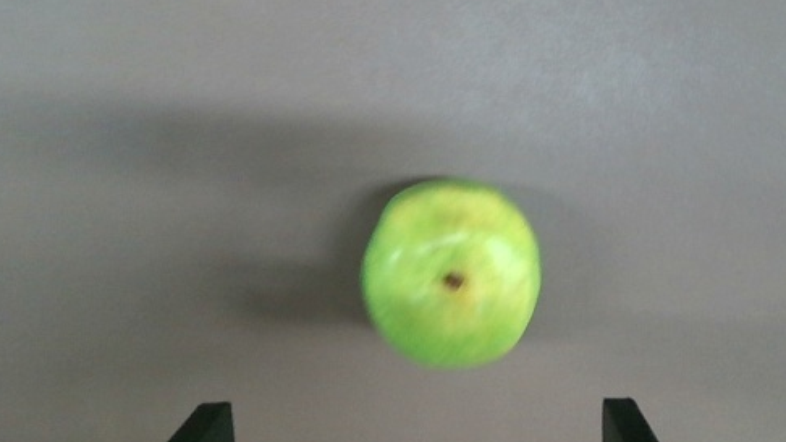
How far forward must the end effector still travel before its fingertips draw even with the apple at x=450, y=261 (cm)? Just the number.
8.2
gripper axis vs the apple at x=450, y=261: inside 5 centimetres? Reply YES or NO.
YES
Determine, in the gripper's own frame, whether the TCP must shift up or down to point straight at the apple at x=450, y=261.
up
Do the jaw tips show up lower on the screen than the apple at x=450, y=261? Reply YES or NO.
YES
